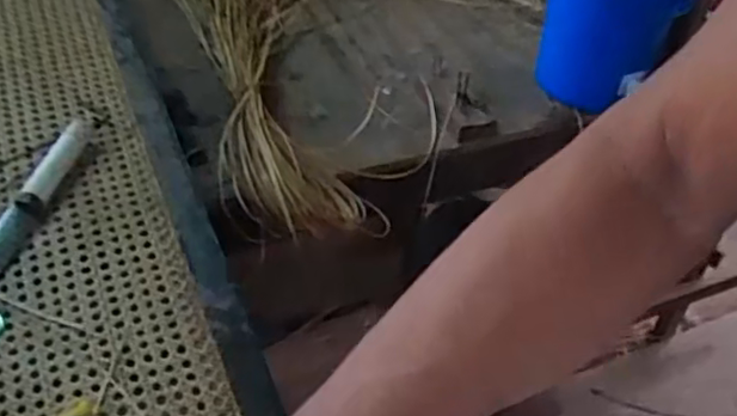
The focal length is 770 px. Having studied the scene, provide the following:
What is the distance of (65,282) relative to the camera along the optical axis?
2.058 feet

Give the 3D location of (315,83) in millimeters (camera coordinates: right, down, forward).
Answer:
(-68, -163, 1011)

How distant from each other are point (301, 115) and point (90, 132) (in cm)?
28.3

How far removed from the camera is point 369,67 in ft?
3.490

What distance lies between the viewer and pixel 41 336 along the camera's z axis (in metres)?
0.591

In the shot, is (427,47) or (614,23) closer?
(614,23)

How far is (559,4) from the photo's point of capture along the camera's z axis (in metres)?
0.930

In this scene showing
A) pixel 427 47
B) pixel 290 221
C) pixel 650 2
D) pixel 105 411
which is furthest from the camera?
pixel 427 47

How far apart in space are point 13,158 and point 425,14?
0.660 meters

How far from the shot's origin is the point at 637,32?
36.75 inches

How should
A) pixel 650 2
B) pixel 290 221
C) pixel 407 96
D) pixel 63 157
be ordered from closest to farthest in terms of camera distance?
pixel 63 157
pixel 290 221
pixel 650 2
pixel 407 96

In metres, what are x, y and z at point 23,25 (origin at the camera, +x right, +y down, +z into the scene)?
(-0.372, -0.197, 0.851)

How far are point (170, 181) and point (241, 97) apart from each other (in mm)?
226

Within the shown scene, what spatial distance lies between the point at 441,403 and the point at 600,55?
0.738 meters

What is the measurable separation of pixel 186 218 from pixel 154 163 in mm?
80

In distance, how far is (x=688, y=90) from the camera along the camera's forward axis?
0.289 m

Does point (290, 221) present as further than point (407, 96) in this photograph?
No

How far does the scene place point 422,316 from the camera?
0.332m

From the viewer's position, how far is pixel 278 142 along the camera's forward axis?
86.6cm

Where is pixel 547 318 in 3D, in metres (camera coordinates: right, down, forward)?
(0.077, 0.048, 0.329)

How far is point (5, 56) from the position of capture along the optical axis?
0.822 meters

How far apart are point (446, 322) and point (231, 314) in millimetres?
327

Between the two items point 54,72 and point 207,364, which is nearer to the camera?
point 207,364
